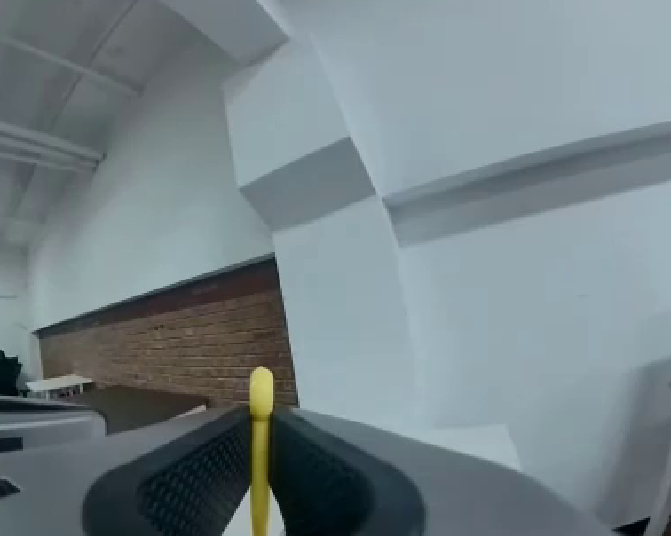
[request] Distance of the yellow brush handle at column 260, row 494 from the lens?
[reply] 0.086 m
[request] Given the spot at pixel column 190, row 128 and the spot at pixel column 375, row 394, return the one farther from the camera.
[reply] the spot at pixel column 190, row 128
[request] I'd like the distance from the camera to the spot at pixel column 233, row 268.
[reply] 1.120 m
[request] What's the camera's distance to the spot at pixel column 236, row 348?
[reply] 1.170 m
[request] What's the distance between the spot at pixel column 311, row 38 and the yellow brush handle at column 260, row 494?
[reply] 1.105 m
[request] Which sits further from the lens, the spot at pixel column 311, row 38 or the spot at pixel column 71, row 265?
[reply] the spot at pixel column 71, row 265
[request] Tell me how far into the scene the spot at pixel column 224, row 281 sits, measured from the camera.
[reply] 1.216 m
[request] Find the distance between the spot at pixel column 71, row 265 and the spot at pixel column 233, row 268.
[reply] 2.094 m
